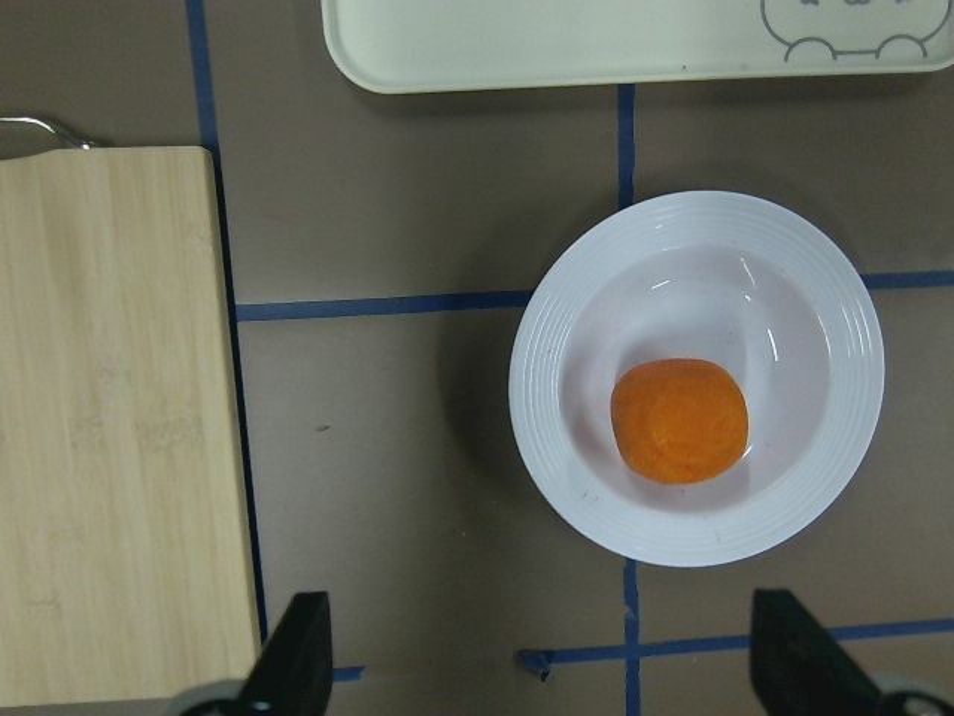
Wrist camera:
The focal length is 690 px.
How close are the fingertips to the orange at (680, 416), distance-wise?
23 cm
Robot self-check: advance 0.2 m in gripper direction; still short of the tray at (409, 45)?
Yes
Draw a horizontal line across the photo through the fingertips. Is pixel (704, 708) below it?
Yes
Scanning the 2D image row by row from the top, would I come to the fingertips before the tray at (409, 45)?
No
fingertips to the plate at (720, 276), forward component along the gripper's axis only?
26 cm
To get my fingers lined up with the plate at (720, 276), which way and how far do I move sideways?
13 cm to the right
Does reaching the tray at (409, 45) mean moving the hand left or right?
Left
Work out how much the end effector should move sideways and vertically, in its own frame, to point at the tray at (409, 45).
5 cm to the left, then 21 cm up
